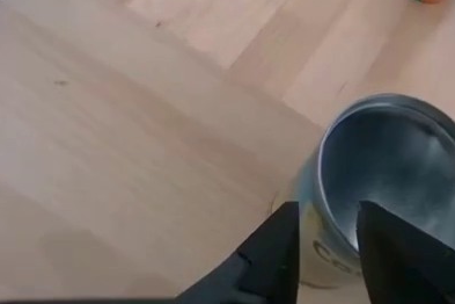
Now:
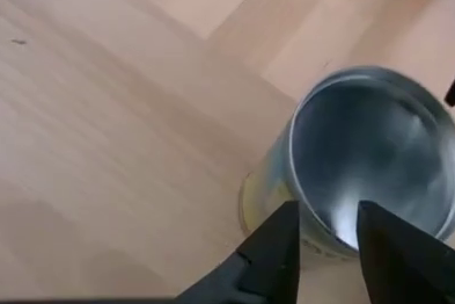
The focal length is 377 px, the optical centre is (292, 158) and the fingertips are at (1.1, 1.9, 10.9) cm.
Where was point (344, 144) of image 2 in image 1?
[368, 167]
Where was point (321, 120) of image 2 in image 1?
[346, 145]
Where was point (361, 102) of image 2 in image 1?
[384, 127]
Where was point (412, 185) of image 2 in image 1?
[435, 201]
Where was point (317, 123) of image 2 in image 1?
[343, 149]
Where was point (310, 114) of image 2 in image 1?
[336, 140]
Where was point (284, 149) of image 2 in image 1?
[313, 175]
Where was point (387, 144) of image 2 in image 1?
[408, 165]
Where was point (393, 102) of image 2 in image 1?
[413, 126]
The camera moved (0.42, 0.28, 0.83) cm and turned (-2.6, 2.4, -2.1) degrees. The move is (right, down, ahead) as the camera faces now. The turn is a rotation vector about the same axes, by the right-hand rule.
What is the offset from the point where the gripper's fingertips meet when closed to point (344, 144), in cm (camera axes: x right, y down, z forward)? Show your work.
Match in image 1: (368, 167)
Lens distortion: small
Without the rotation = (368, 167) rotated by (2.6, -2.4, 2.1) degrees = (352, 152)
Shift in x = 352 − 344 = 8 px, too small to triangulate
Estimated depth ≈ 13.3 cm
Right of the camera = (x − centre x) × depth / focal length = (344 − 292) × 13.3 / 377 = 1.8 cm
Down from the camera = (y − centre y) × depth / focal length = (144 − 158) × 13.3 / 377 = -0.5 cm
Offset = (right, down, depth) − fingertips = (1.8, -0.5, 13.3) − (1.1, 1.9, 10.9) = (0.7, -2.4, 2.4) cm
If I closed now, would that point be between the fingertips? no
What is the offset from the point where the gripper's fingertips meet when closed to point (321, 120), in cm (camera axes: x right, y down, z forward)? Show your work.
Match in image 1: (346, 145)
Lens distortion: small
Without the rotation = (346, 145) rotated by (2.6, -2.4, 2.1) degrees = (331, 130)
Shift in x = 331 − 321 = 10 px
Pixels from centre = 331 − 292 = 39 px
Depth = (focal length × move right − pixels from centre × move ahead) / shift = (377 × 0.42 − 39 × 0.83) / 10 = (158.34 − 32.37) / 10 = 125.97 / 10 = 12.6 cm
Right of the camera = (x − centre x) × depth / focal length = (321 − 292) × 12.6 / 377 = 1.0 cm
Down from the camera = (y − centre y) × depth / focal length = (120 − 158) × 12.6 / 377 = -1.3 cm
Offset = (right, down, depth) − fingertips = (1.0, -1.3, 12.6) − (1.1, 1.9, 10.9) = (-0.1, -3.2, 1.7) cm
If I closed now, would that point be between the fingertips? no
